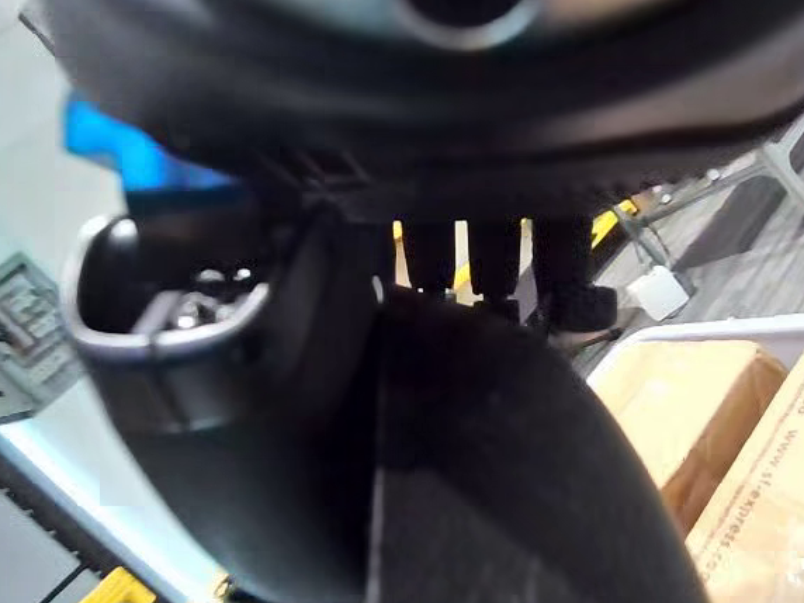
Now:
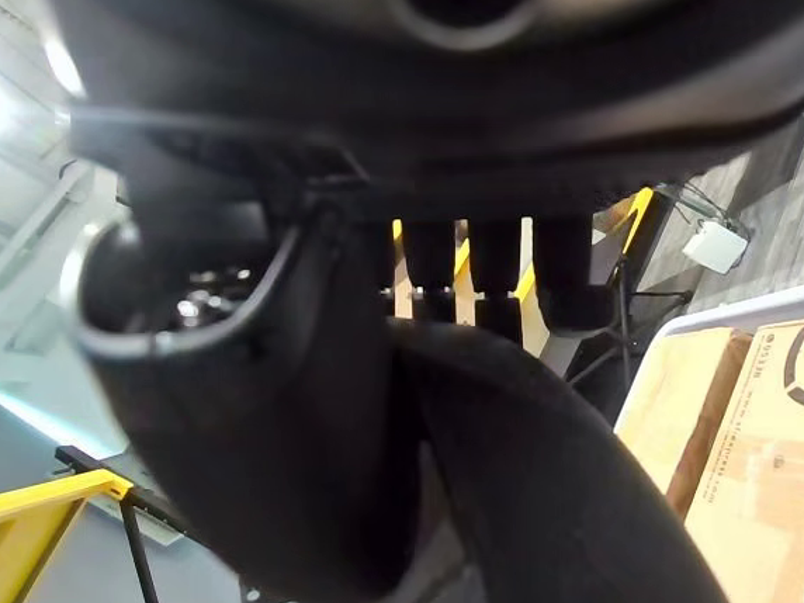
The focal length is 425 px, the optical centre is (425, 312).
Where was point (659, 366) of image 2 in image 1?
[633, 374]
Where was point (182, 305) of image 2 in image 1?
moved
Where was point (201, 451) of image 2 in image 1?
on the gripper
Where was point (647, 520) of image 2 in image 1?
on the gripper
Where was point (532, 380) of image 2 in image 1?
on the gripper
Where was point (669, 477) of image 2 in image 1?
hidden
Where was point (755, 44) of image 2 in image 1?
on the gripper
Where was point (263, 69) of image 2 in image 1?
on the gripper
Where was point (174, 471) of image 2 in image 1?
on the gripper
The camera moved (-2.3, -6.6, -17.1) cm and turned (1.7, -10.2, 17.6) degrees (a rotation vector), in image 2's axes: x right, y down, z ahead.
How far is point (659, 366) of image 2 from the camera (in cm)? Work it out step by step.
In image 1: (633, 374)
Lens distortion: small
Without the rotation = (633, 374) rotated by (-1.7, 10.2, -17.6) degrees = (749, 308)
Parallax in x = 749 - 659 = 90 px
Pixels from centre = 749 - 425 = 324 px
Depth = (focal length * move right - pixels from centre * move ahead) / parallax = (425 * (-2.3) - 324 * (-17.1)) / 90 = (-977.5 - (-5540.4)) / 90 = 4562.9 / 90 = 50.7 cm
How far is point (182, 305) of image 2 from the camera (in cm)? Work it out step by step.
In image 1: it moved, so can't triangulate
Depth by eye ≈ 5.2 cm
